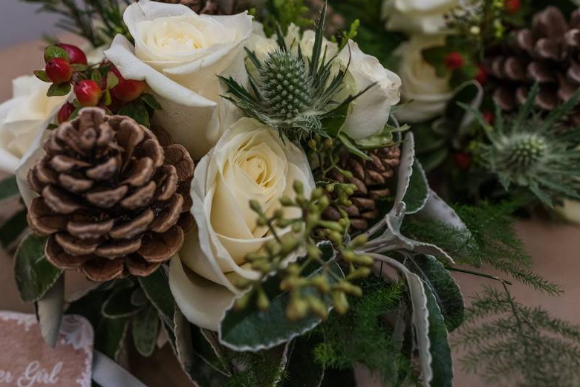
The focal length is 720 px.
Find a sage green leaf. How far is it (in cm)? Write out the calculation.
Location: (272, 318)
Edge pixels: (226, 346), (338, 266)
Size in the image = √((338 − 226)² + (346 − 266)²) = 138 px
True size ≈ 4.1 cm
Depth = focal length × true size / size in the image = 720 × 4.1 / 138 = 21.4 cm
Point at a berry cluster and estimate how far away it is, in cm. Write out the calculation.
Location: (85, 80)
Edge pixels: (36, 70), (136, 98)
Size in the image = √((136 − 36)² + (98 − 70)²) = 104 px
True size ≈ 3.6 cm
Depth = focal length × true size / size in the image = 720 × 3.6 / 104 = 24.9 cm
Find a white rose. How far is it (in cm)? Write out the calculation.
Location: (232, 216)
Edge pixels: (189, 319), (269, 127)
Size in the image = √((269 − 189)² + (319 − 127)²) = 208 px
True size ≈ 6.8 cm
Depth = focal length × true size / size in the image = 720 × 6.8 / 208 = 23.5 cm
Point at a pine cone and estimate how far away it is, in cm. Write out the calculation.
Location: (110, 197)
Edge pixels: (68, 121), (151, 271)
Size in the image = √((151 − 68)² + (271 − 121)²) = 171 px
True size ≈ 5.3 cm
Depth = focal length × true size / size in the image = 720 × 5.3 / 171 = 22.3 cm
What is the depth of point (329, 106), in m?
0.251
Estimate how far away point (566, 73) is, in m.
0.327
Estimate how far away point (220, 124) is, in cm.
24.8
